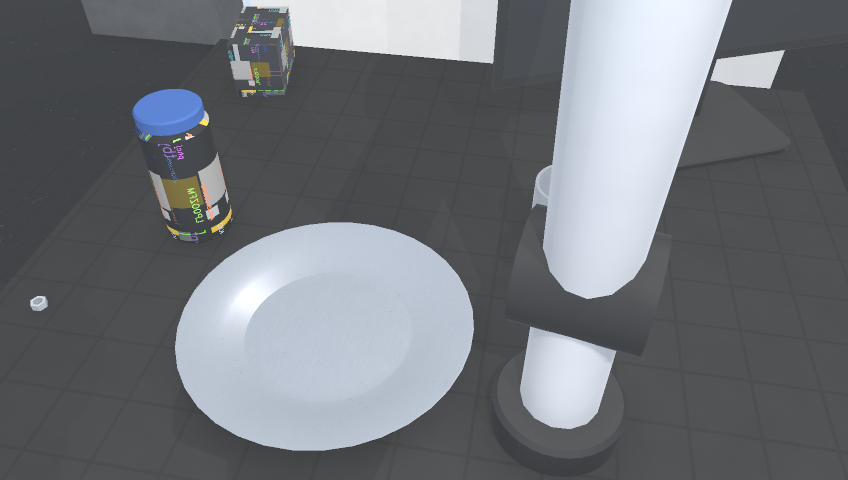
Between the jar @ (183, 164) and the box @ (262, 51), the one closer to the camera is the jar.
Along the camera's viewing axis, the plate @ (324, 336) is 623 millimetres out.
As far as I can tell, the spot at pixel (246, 324) is 632 millimetres from the camera.
